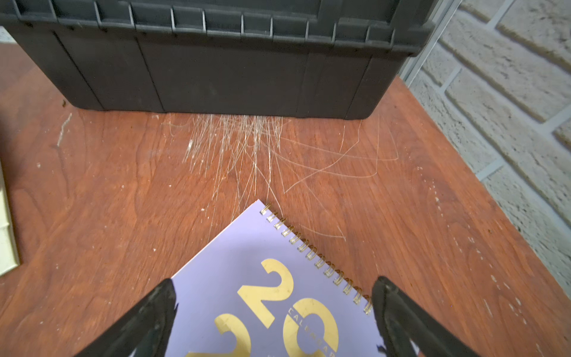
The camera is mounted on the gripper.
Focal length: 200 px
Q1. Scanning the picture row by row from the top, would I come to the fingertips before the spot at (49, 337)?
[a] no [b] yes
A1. b

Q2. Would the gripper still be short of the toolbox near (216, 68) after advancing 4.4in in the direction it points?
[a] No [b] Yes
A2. b

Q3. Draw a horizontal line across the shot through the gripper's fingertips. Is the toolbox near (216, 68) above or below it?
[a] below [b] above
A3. b

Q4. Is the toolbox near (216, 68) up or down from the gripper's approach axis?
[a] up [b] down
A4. a

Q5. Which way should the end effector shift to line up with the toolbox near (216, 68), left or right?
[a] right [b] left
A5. b

